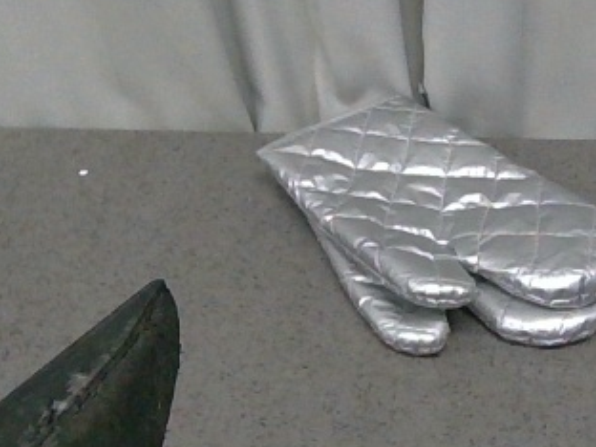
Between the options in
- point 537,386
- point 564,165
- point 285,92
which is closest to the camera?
point 537,386

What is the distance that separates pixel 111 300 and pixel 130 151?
19.0 cm

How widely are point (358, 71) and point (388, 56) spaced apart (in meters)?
0.03

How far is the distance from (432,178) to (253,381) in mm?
204

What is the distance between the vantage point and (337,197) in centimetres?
55.4

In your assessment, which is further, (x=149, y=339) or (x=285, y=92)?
(x=285, y=92)

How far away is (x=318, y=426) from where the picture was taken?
0.44 m

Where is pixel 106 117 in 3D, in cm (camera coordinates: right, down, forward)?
(-17.0, -9.7, 71.4)

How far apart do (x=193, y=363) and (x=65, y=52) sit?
33.0cm

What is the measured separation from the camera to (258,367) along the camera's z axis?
0.48 metres

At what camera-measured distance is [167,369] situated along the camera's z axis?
0.324 ft

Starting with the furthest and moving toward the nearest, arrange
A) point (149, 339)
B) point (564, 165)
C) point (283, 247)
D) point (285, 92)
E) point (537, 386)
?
point (285, 92)
point (564, 165)
point (283, 247)
point (537, 386)
point (149, 339)

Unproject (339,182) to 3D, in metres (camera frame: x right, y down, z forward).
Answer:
(0.031, -0.031, 0.567)

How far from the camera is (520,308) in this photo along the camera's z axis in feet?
1.54

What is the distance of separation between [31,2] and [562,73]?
45.0 cm

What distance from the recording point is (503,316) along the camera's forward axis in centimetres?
47.2

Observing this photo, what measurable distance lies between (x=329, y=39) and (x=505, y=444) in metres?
0.36

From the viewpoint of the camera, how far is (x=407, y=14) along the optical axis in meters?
0.61

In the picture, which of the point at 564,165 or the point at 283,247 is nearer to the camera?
the point at 283,247

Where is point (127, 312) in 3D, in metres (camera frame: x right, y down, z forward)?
(-0.019, 0.010, 0.093)

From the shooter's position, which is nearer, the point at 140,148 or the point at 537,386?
the point at 537,386

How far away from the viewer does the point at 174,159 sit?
0.67 meters

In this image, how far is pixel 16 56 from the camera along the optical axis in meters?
0.69
